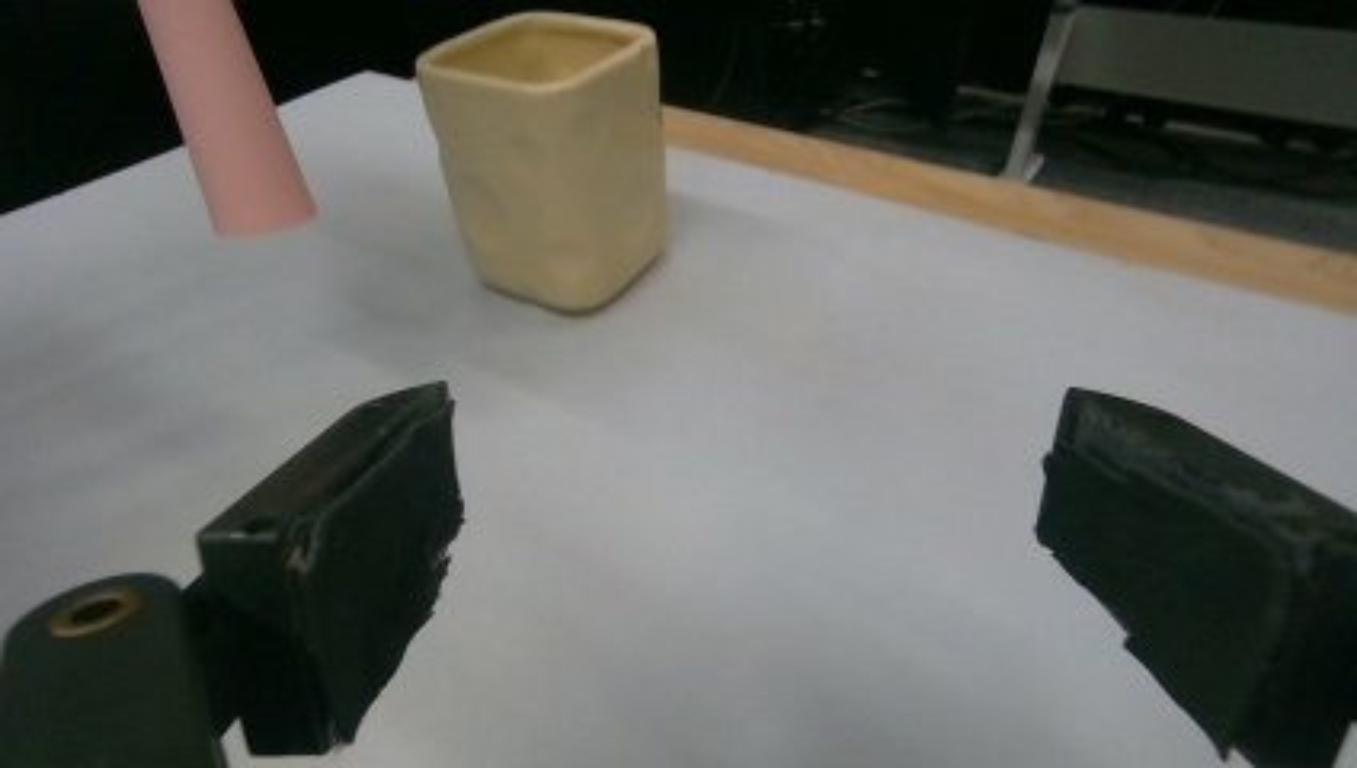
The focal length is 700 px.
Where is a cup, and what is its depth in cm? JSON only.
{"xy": [552, 158], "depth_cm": 27.3}
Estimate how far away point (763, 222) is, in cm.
39.1
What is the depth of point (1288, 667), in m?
0.061
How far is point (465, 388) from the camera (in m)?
0.301
